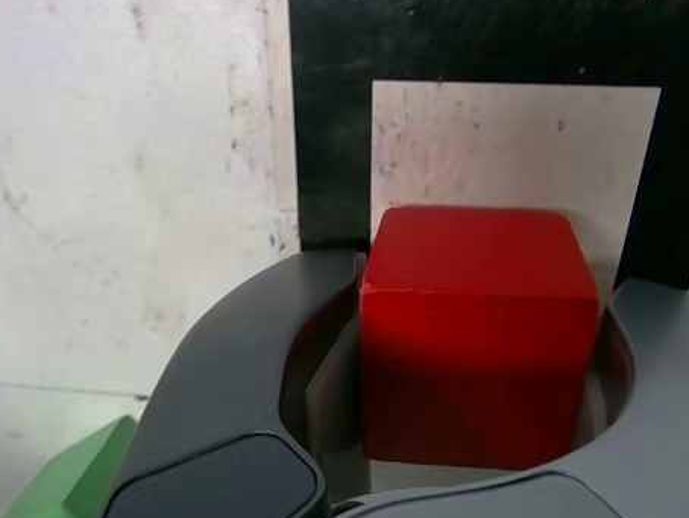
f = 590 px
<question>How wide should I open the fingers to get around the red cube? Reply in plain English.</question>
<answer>The width across the red cube works out to 3.9 cm.</answer>
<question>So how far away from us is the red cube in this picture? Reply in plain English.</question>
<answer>From where the picture was taken, the red cube is about 9.8 cm away.</answer>
